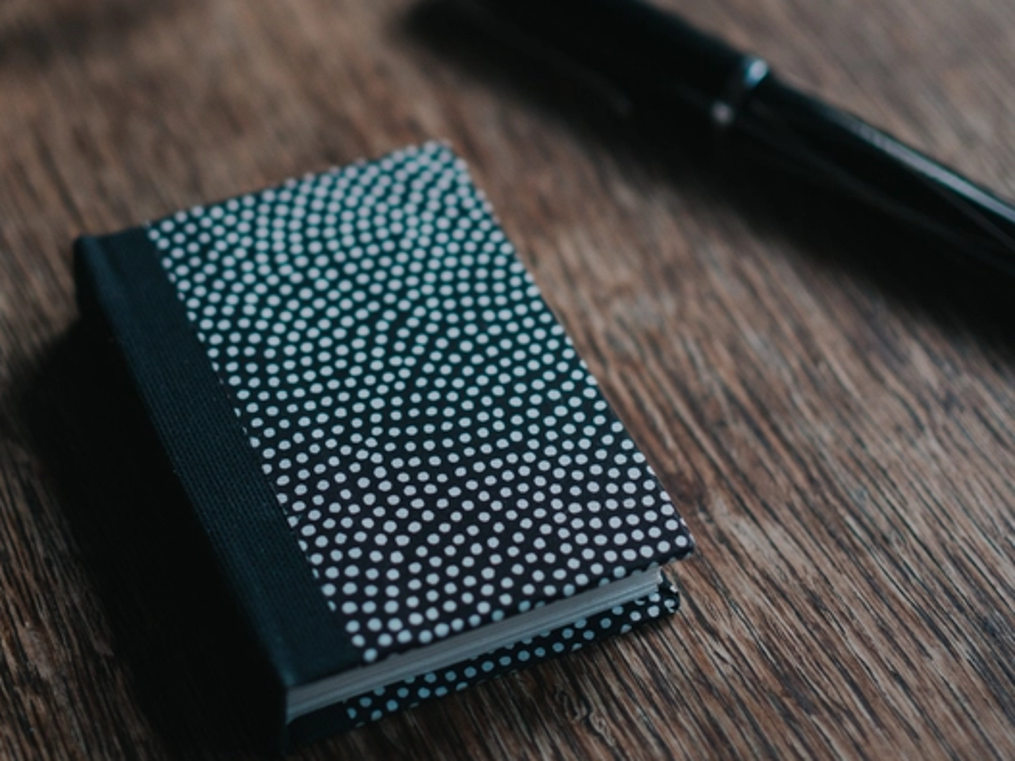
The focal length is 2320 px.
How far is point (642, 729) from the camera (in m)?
0.273
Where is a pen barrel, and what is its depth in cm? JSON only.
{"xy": [599, 29], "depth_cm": 33.2}
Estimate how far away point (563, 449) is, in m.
0.279
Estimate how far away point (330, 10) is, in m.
0.347
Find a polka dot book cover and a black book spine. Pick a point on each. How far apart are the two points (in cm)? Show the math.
Polka dot book cover: at (382, 438), depth ≈ 28.2 cm
Black book spine: at (214, 480), depth ≈ 27.8 cm
Offset across the image ≈ 2.1 cm
Depth offset = 28.2 − 27.8 = 0.4 cm
Straight-line distance = √(offset across the image² + depth offset²) = √(2.1² + 0.4²) = 2.1 cm
